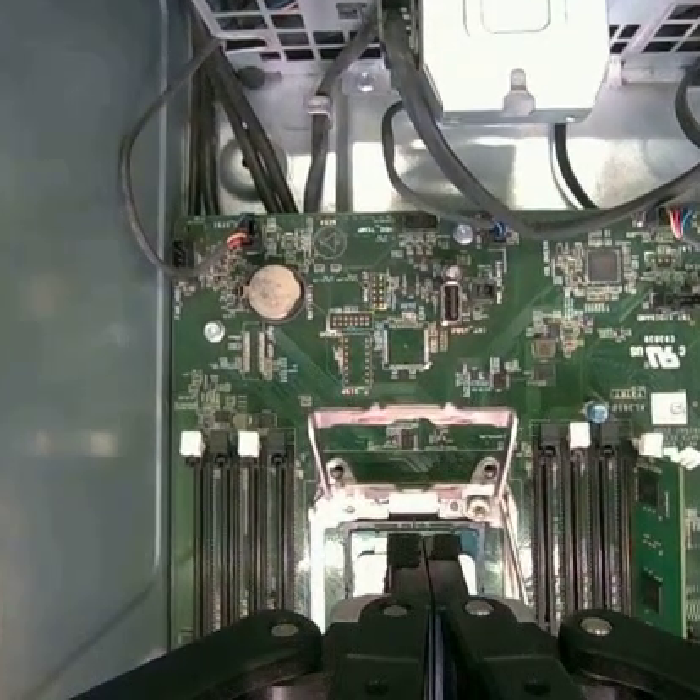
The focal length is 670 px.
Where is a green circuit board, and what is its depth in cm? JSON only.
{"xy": [386, 311], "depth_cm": 25.2}
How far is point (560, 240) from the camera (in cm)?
25.2
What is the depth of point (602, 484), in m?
0.241
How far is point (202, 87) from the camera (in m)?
0.272
